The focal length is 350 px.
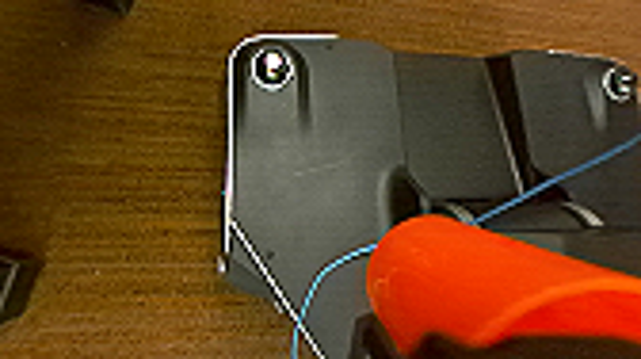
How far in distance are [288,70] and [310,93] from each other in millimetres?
41

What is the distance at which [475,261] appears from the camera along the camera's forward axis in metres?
0.129

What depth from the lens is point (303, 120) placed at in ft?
1.461

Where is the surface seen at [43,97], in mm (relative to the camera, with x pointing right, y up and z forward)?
(-538, 160, 673)

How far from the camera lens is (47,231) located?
647 mm

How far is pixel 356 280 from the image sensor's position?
0.399m

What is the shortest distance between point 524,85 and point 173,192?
60.2 centimetres

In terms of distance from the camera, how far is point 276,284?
392mm

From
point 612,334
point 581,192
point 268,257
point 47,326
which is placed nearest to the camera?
point 612,334

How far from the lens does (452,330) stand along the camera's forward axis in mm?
109

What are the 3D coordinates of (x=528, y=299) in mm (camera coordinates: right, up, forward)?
(59, -34, 99)

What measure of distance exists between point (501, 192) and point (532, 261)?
0.435m

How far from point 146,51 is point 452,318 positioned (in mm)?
695

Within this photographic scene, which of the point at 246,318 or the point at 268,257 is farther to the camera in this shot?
the point at 246,318

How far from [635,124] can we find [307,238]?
21.60 inches

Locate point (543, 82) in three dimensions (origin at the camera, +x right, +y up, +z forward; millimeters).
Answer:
(341, 149, 528)

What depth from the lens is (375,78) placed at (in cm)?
47.6

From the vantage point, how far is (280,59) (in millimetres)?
444

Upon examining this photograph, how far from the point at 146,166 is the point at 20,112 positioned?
249 millimetres

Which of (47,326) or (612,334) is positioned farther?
(47,326)

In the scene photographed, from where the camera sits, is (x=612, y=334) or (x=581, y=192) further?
(x=581, y=192)

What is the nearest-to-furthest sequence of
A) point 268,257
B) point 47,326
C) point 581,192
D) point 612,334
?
1. point 612,334
2. point 268,257
3. point 581,192
4. point 47,326

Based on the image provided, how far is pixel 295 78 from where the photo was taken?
453mm
